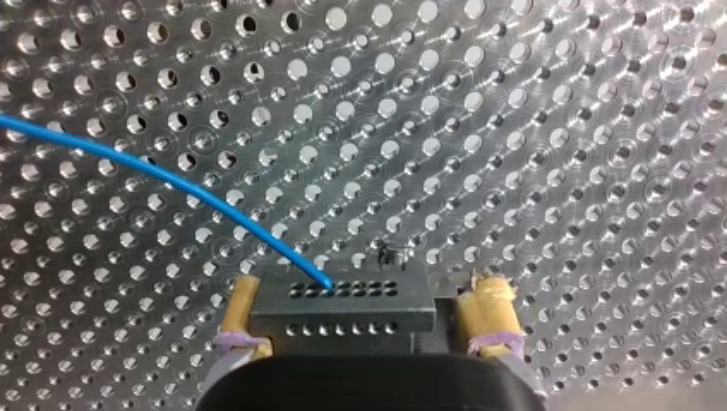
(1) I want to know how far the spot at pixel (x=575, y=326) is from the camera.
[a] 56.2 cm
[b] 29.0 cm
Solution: b
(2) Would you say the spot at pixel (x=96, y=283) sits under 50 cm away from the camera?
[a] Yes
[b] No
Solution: a
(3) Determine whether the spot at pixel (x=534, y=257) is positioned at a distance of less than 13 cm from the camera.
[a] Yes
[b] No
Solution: b
